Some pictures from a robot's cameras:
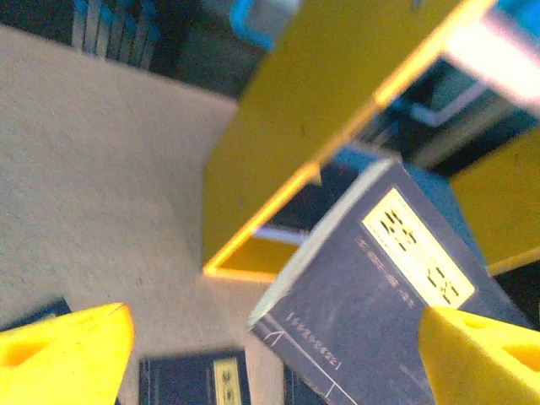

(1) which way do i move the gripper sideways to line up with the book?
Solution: right
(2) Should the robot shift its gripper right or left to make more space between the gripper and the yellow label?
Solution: left
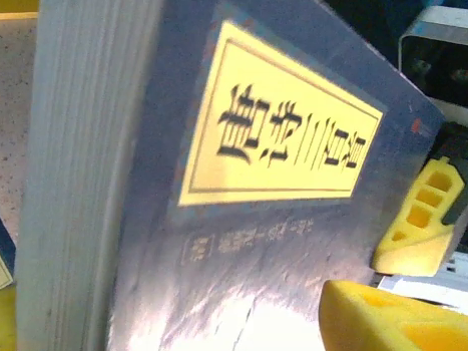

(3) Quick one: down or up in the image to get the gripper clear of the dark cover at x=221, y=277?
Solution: down
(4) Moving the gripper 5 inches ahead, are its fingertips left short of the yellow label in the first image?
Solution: no
